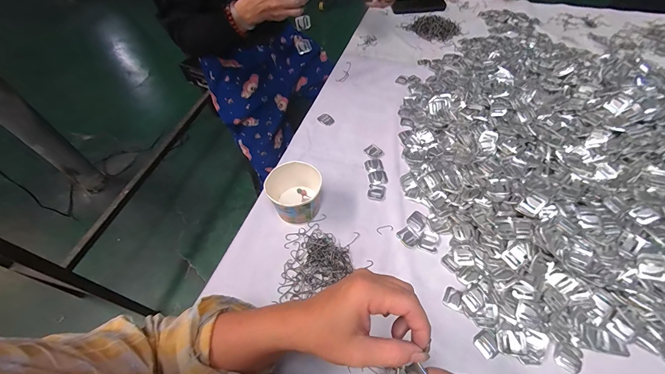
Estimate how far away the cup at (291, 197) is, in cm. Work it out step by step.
Opposite edges: (294, 160), (294, 224)
Actual size ~ 11.1 cm
Apparent size = 224 - 160 = 64 px
Focal length ~ 290 px
Depth = focal length * actual size / apparent size = 290 * 11.1 / 64 = 50.3 cm
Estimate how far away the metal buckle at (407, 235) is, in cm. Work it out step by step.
Opposite edges: (400, 229), (415, 245)
Actual size ~ 3.7 cm
Apparent size = sqrt((415 - 400)**2 + (245 - 229)**2) = 22 px
Depth = focal length * actual size / apparent size = 290 * 3.7 / 22 = 48.8 cm
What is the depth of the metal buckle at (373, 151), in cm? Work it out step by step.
Opposite edges: (367, 146), (380, 157)
Actual size ~ 3.6 cm
Apparent size = sqrt((380 - 367)**2 + (157 - 146)**2) = 17 px
Depth = focal length * actual size / apparent size = 290 * 3.6 / 17 = 61.4 cm
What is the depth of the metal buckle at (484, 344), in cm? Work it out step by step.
Opposite edges: (478, 332), (497, 354)
Actual size ~ 4.1 cm
Apparent size = sqrt((497 - 478)**2 + (354 - 332)**2) = 29 px
Depth = focal length * actual size / apparent size = 290 * 4.1 / 29 = 41.0 cm
